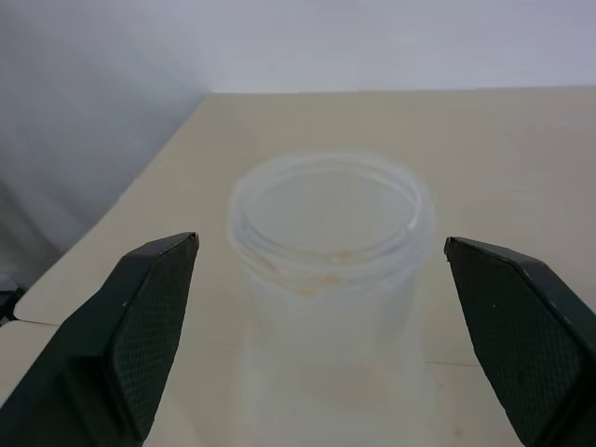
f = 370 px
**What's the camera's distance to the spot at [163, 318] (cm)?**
7.5

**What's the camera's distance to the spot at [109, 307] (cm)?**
6.2

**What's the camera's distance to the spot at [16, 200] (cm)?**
82.8

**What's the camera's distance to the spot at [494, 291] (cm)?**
7.8

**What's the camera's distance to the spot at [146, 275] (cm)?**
6.8

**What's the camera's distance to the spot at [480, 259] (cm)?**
8.6

